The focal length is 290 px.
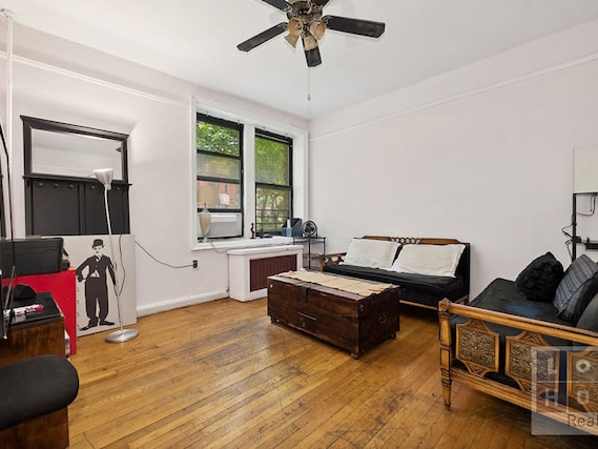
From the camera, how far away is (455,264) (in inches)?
132

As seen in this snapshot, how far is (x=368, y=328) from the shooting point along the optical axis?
242 cm

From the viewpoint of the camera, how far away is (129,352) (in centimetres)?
249

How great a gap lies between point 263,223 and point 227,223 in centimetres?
71

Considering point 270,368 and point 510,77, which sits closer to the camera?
point 270,368

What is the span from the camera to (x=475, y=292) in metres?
3.50

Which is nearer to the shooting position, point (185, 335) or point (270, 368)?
point (270, 368)

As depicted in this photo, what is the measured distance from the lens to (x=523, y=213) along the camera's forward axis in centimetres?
312

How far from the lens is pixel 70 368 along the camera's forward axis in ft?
3.66

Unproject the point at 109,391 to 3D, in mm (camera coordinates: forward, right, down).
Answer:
(1947, -1262, 1114)

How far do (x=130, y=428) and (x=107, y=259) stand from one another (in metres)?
1.90

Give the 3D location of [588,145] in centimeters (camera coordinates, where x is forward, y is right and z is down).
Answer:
(275, 275, -75)

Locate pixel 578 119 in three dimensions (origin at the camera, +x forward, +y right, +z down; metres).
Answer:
(2.81, 2.71, -1.02)

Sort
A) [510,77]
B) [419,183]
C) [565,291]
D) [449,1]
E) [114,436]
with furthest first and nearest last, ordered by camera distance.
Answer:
[419,183]
[510,77]
[449,1]
[565,291]
[114,436]

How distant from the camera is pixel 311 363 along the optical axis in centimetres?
230

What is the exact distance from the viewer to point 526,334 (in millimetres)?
1484

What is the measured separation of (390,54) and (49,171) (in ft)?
12.1

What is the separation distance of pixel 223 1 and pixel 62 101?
1.89m

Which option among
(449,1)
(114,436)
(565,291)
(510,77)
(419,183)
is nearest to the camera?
(114,436)

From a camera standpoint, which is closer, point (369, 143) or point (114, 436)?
point (114, 436)

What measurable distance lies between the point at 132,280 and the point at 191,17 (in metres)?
2.64

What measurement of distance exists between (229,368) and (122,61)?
3.42m

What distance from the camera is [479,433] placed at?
1543mm
